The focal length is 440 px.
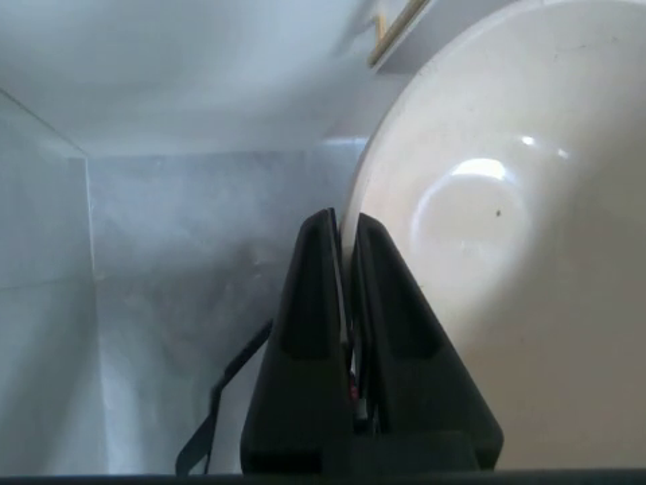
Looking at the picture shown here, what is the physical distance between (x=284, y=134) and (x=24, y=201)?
14.55 inches

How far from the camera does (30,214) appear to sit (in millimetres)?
584

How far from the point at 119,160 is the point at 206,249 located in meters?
0.24

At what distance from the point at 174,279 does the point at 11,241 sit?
371 millimetres

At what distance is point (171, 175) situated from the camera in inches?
34.50

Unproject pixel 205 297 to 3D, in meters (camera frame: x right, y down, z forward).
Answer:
(-0.242, 0.113, 0.898)

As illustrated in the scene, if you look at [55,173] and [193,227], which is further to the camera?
[193,227]

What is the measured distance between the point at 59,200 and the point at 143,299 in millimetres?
261

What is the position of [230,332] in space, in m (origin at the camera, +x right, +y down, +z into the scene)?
(-0.193, 0.187, 0.912)

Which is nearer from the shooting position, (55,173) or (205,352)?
(55,173)

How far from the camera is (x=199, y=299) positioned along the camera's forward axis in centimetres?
89.6

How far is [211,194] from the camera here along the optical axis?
2.944ft

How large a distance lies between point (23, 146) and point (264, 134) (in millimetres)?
327

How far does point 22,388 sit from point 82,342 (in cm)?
23.1

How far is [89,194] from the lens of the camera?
838 mm

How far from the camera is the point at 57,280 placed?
0.67 metres

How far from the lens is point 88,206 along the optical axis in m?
0.83

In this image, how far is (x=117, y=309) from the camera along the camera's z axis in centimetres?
85.9

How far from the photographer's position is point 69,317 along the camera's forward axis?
0.71m

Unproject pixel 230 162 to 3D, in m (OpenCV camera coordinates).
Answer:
(-0.191, -0.165, 0.907)
